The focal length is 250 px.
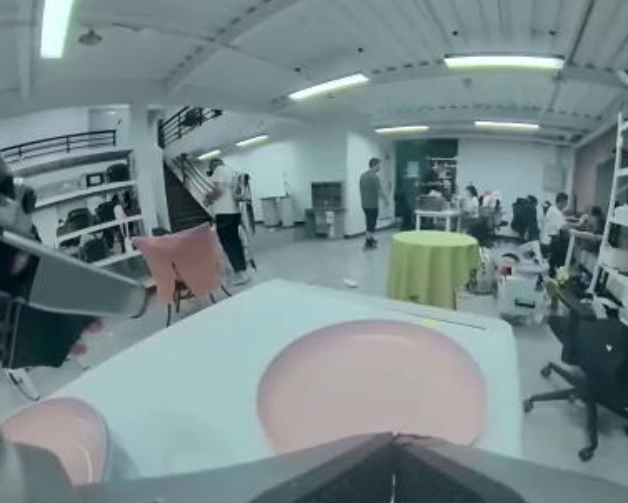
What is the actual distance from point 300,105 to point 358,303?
5.485 metres

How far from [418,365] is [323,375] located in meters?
0.127

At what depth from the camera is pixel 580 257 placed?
294.7cm

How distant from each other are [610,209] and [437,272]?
189.8 centimetres

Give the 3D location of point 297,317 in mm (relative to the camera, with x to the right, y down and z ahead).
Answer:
(-35, 124, 482)

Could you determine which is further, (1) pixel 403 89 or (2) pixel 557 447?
(1) pixel 403 89

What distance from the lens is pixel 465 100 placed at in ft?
13.310

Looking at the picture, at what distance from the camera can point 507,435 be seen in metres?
0.149

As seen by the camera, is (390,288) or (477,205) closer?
(390,288)

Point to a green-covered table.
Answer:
(433,265)

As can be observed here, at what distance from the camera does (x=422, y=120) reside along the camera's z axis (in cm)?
502.9

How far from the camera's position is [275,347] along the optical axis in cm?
38.3

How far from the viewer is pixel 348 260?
4.034 metres

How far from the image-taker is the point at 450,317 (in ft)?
1.320

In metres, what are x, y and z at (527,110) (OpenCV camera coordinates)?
(3.779, -3.037, 3.591)

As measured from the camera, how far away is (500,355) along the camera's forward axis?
0.879 ft

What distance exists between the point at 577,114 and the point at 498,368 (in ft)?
19.224

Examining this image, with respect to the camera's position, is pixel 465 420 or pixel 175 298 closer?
pixel 465 420
